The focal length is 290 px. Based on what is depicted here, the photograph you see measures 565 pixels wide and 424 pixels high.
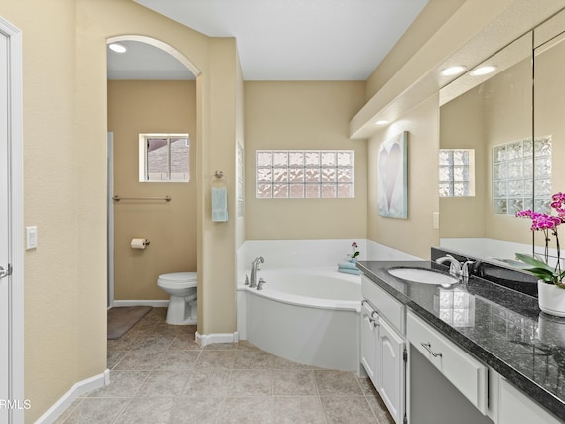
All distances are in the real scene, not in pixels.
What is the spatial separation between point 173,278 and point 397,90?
2684 mm

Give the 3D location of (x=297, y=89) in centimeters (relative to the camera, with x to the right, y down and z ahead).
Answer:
(17, -146, 347)

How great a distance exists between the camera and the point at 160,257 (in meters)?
3.51

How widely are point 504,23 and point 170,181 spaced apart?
3.26m

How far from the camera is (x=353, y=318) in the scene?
7.15 feet

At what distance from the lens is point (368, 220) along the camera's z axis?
3516 millimetres

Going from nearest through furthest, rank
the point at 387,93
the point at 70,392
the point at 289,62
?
the point at 70,392 → the point at 387,93 → the point at 289,62

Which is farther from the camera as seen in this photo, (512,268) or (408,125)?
(408,125)

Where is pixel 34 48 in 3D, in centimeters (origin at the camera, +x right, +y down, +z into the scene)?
(-134, -88, 154)

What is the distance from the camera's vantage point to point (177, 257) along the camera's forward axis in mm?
3524

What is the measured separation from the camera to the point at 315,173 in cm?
353

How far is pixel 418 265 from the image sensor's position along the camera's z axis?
2001mm

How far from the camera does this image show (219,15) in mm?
2270

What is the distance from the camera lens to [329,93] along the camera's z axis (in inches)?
137

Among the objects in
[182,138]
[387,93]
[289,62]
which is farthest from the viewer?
[182,138]

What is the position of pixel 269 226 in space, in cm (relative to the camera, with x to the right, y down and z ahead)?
(-16, 18, 348)

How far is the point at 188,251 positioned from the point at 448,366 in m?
3.02

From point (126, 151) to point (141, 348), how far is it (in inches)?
88.8

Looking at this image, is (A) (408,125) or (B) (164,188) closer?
(A) (408,125)

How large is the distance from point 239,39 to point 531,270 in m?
2.67

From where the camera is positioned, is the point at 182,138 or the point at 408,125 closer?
the point at 408,125

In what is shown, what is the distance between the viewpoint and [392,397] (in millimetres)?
1569

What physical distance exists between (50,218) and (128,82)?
245 cm
